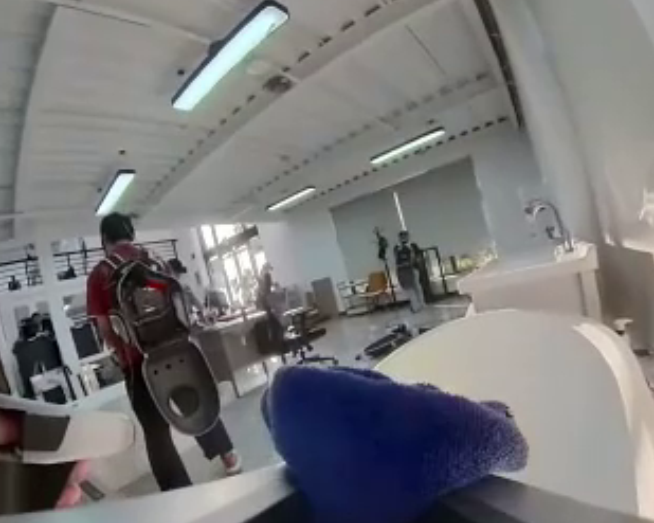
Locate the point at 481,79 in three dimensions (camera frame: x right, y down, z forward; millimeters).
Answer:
(1814, -2290, 3436)

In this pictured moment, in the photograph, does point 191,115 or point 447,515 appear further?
point 191,115

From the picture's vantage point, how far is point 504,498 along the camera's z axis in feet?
0.19

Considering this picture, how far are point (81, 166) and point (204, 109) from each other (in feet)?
5.20

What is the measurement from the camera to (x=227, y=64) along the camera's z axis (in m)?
2.10

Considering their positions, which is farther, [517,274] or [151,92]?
[151,92]

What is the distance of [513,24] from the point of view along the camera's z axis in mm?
1566

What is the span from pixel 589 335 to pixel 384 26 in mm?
2620

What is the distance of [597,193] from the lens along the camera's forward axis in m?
1.25

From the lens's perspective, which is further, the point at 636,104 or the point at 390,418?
the point at 636,104

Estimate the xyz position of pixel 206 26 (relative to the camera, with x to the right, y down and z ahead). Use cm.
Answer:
(-90.4, -172.4, 207.2)

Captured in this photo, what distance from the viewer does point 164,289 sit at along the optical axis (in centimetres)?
150.0

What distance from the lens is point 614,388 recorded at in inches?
20.46

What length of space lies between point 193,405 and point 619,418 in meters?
1.64

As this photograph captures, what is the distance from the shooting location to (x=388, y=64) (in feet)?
9.88

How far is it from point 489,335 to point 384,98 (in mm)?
3536

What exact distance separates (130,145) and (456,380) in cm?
383.3

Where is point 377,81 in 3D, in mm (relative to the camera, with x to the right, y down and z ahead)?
(512, -1982, 3295)

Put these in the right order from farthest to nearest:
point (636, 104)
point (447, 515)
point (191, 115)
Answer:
point (191, 115) → point (636, 104) → point (447, 515)

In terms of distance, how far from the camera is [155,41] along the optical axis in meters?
2.04

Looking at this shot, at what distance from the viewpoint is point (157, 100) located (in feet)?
8.89

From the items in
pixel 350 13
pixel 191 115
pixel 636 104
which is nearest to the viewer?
pixel 636 104

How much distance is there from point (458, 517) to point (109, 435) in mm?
201
